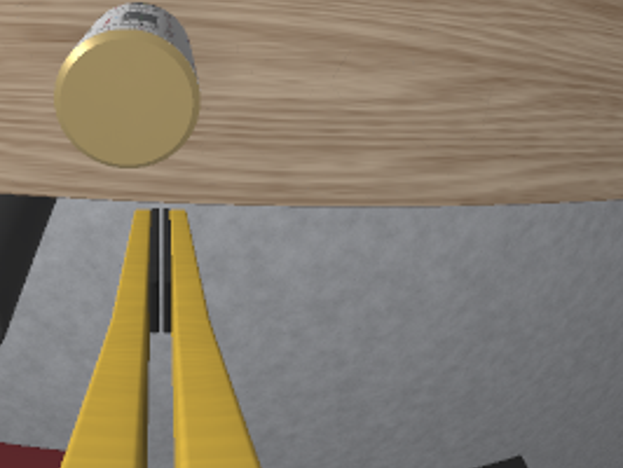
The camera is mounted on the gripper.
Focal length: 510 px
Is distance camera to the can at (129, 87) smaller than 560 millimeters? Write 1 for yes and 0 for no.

1

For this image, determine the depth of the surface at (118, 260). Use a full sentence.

Relative to the camera, the surface at (118, 260) sits at a depth of 124.3 centimeters.

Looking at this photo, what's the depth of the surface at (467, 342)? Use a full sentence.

The camera sees the surface at (467, 342) at a depth of 179.0 centimeters.

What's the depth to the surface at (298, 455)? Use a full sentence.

From where the picture was taken, the surface at (298, 455) is about 194.0 centimeters away.

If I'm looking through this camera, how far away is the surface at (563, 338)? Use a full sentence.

The surface at (563, 338) lies at roughly 199.5 centimeters from the camera.

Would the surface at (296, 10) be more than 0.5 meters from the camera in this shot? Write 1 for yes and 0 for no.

0

